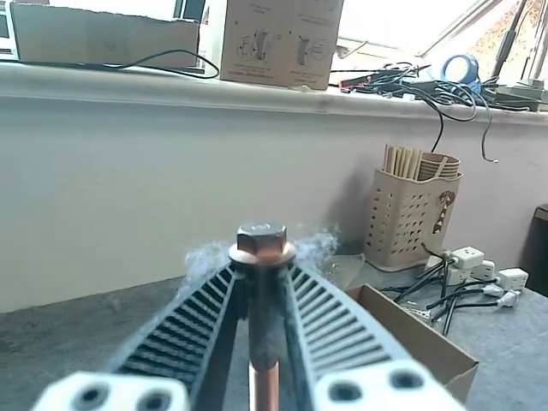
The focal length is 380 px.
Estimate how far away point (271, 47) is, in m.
0.550
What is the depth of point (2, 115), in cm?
38.2
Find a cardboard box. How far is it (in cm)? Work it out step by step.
Location: (272, 43)
Edges: (210, 40), (335, 45)
Size in the image = sqrt((335 - 210)^2 + (45 - 40)^2) = 125 px
True size: about 19.4 cm
Distance = focal length * true size / size in the image = 380 * 19.4 / 125 = 59.0 cm
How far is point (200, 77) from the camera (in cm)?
48.4
